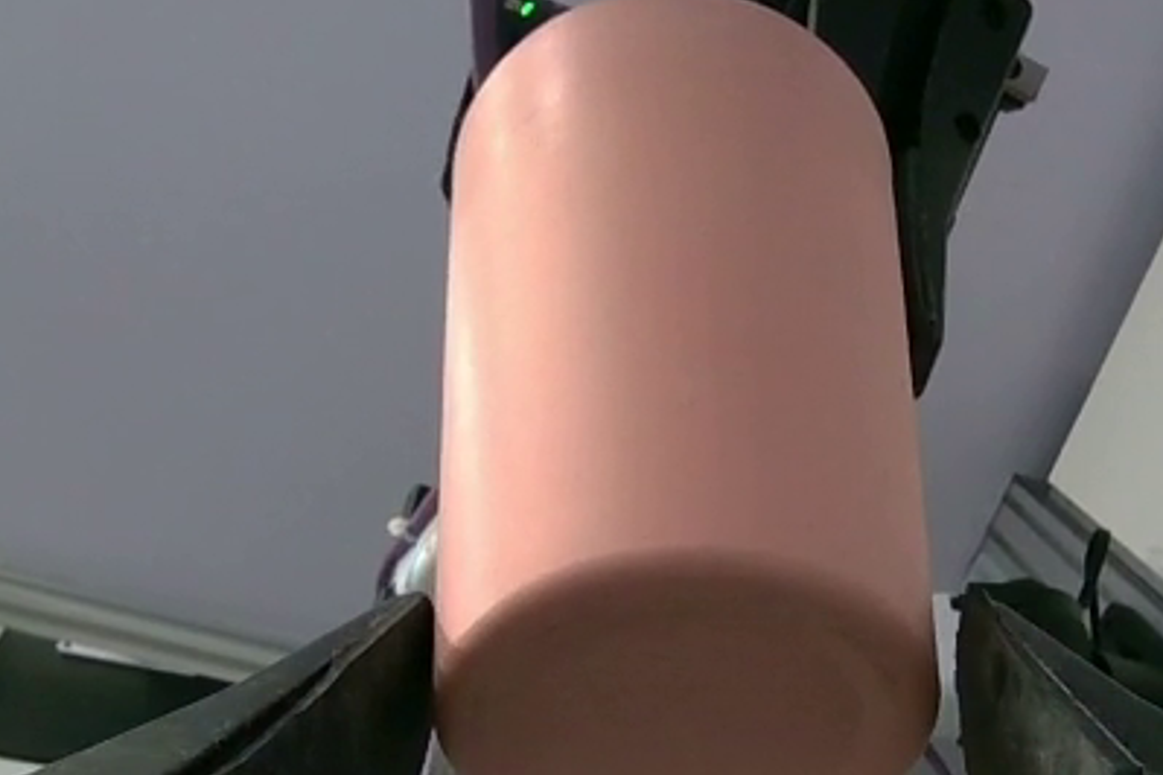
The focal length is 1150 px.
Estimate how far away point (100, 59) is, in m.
0.69
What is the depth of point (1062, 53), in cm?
80.8
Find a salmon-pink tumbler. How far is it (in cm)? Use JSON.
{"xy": [689, 671], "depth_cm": 13.0}
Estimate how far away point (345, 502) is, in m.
0.81
